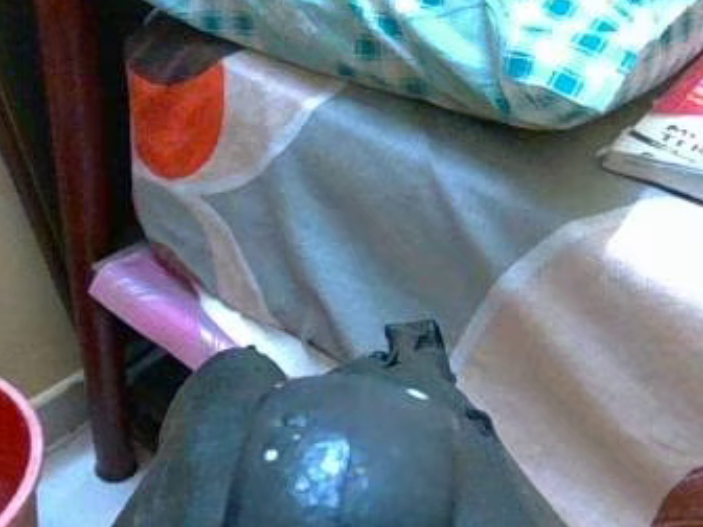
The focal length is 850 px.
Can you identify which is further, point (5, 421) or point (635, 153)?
point (5, 421)

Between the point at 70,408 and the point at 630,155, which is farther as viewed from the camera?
the point at 70,408

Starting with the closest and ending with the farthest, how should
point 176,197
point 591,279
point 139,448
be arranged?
point 591,279
point 176,197
point 139,448

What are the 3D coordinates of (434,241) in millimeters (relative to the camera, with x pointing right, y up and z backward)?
(51, 13, -549)

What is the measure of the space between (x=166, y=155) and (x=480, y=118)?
0.261m

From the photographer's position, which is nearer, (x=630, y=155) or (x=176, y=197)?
(x=630, y=155)

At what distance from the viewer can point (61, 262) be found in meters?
0.857

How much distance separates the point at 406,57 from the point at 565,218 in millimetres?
133

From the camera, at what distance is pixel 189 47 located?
0.632 m

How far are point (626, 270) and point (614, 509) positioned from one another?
15.4 centimetres

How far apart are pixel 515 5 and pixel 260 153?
20.9 centimetres

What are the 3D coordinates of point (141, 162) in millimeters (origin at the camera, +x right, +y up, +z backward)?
(-175, 84, -706)

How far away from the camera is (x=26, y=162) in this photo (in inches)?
30.07

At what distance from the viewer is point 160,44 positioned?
650 mm

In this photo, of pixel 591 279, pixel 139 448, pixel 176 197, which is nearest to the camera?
pixel 591 279

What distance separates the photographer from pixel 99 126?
2.366ft

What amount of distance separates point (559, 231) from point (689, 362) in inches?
3.90

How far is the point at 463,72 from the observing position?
1.635 feet

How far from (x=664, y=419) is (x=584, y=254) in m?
0.103

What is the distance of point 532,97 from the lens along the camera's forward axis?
46.7cm

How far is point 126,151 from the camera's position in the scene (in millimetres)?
752

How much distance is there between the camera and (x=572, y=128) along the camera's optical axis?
0.541 metres

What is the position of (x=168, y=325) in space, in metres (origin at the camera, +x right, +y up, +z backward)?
(-0.159, -0.054, -0.729)
